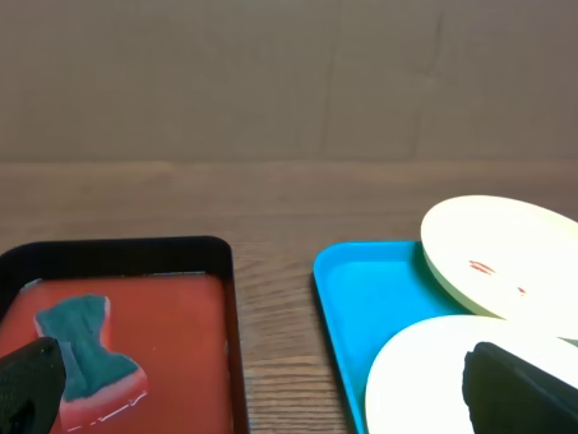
estimated depth of the spot at (217,421) (centimeters): 25.5
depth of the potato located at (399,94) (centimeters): not in the image
depth to the spot at (75,96) (centimeters): 54.5
pixel of the plain brown board wall: (237,72)
